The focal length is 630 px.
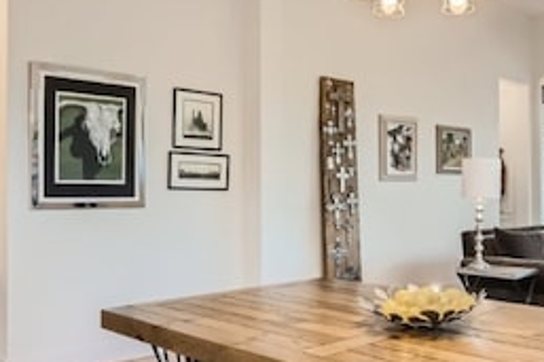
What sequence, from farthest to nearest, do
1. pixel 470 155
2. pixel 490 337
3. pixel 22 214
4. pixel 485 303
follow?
pixel 470 155 > pixel 22 214 > pixel 485 303 > pixel 490 337

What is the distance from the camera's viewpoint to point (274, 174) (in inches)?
217

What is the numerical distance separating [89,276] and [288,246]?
162cm

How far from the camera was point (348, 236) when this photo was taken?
6.01 meters

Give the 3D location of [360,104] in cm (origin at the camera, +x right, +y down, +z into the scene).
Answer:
(91, -76, 628)

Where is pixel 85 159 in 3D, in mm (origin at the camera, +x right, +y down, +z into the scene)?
(-1262, -150, 4870)

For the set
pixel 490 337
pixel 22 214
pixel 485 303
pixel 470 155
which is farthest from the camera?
pixel 470 155

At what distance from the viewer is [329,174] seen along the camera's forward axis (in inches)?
231

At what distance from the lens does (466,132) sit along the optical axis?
713cm

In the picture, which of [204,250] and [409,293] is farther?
[204,250]

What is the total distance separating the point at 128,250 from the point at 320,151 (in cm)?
190

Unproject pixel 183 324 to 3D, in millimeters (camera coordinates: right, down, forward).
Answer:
(-281, 490, 2263)

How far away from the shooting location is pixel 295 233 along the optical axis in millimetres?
5709

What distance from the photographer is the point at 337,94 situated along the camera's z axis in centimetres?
601

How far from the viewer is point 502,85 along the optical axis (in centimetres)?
830

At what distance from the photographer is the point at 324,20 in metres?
6.01

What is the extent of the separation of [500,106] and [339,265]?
3908 mm

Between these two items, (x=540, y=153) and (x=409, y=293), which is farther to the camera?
(x=540, y=153)

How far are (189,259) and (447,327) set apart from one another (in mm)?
3510

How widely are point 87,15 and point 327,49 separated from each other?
2.14 meters

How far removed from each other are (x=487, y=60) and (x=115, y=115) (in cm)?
466

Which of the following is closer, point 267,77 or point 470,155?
point 267,77

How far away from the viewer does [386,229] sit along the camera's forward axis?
644cm
